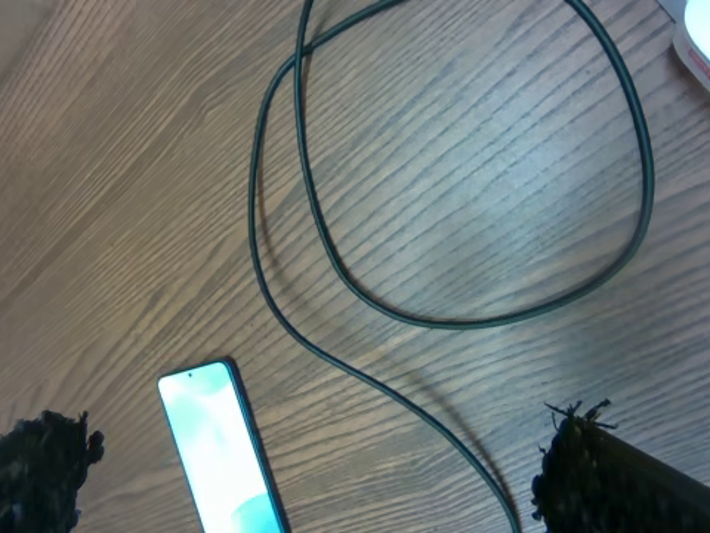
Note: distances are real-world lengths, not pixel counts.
Going straight from pixel [107, 123] to pixel [64, 36] covers 8.8 centimeters.
Pixel [76, 286] sits 40.3 centimeters from the camera.
Out of pixel [107, 123] and pixel [255, 142], the one further from the camera is pixel [107, 123].
Taking pixel [324, 347] as the reference, pixel [17, 215] is farther away by 10.1 centimeters.
Pixel [255, 142] and pixel [17, 215] sit about 26.9 centimeters from each other.
Pixel [64, 36] has a depth from the camera of 38.1 centimeters.
The z-distance from the camera to pixel [105, 210] is 38.2 centimeters.
